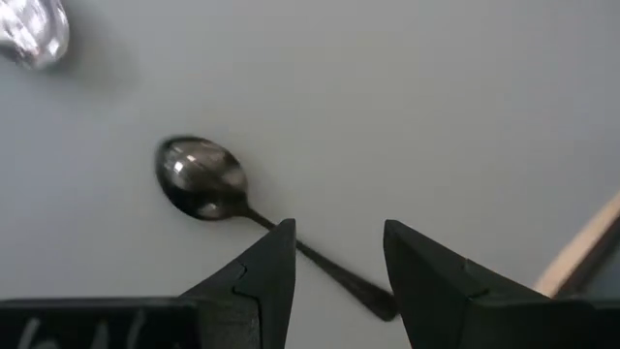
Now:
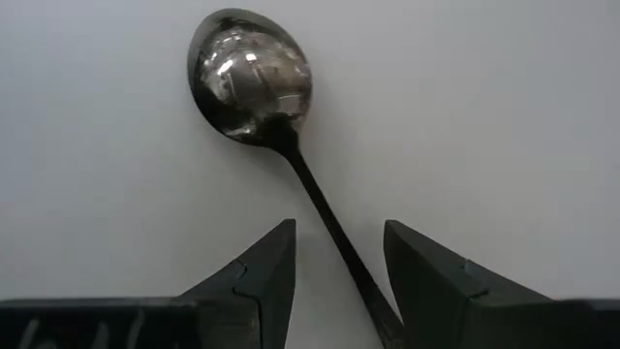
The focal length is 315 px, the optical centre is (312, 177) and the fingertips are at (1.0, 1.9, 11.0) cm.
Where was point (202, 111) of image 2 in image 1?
[175, 203]
